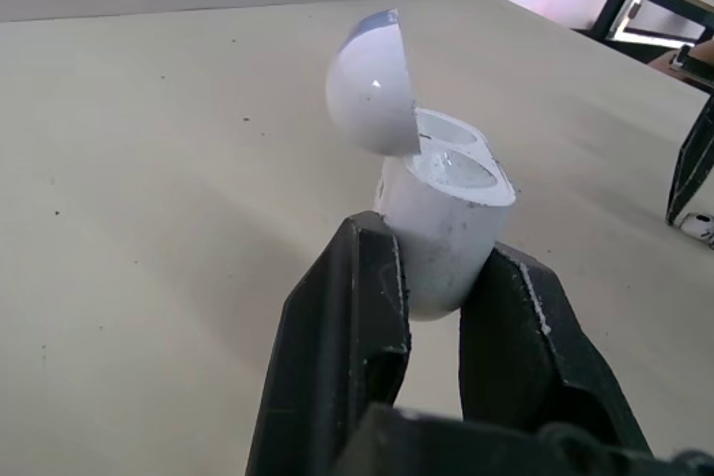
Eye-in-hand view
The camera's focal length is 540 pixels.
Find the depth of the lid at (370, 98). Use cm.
approximately 7.5 centimeters
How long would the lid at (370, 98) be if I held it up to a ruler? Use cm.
approximately 1.9 centimeters
